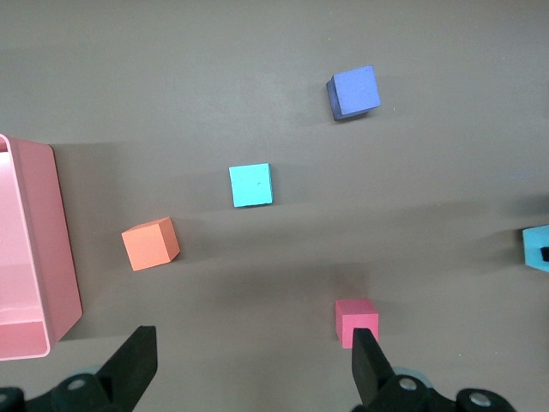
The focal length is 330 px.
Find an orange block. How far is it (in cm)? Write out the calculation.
Location: (151, 244)
Edges: (127, 251), (175, 237)
Span in the image = √((175 - 127)² + (251 - 237)²) = 50 px
Physical span ≈ 7.8 cm
Distance from the camera = focal length · physical span / span in the image = 330 · 7.8 / 50 = 51.5 cm
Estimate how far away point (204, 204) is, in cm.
55.7
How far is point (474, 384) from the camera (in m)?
0.618
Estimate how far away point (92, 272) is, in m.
0.571
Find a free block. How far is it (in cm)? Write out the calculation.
Location: (353, 312)
Edges: (336, 324), (377, 322)
Span in the image = √((377 - 336)² + (324 - 322)²) = 41 px
Physical span ≈ 6.7 cm
Distance from the camera = focal length · physical span / span in the image = 330 · 6.7 / 41 = 53.9 cm
